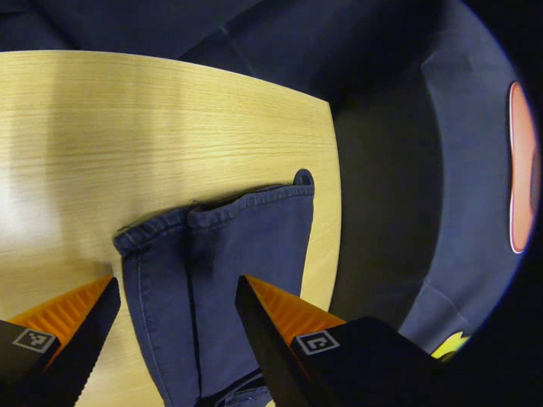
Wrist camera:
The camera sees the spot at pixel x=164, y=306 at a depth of 17.0 centimeters.
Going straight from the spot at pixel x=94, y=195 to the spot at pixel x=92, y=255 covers 4.9 centimeters.
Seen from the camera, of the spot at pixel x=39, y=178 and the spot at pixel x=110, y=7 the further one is the spot at pixel x=110, y=7.
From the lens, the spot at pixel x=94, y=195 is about 13.0 centimeters away.
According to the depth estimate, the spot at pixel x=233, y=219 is 20.2 centimeters from the camera.
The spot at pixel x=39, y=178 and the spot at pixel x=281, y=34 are 41.9 centimeters apart.
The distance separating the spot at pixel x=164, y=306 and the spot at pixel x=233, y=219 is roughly 10.2 centimeters.
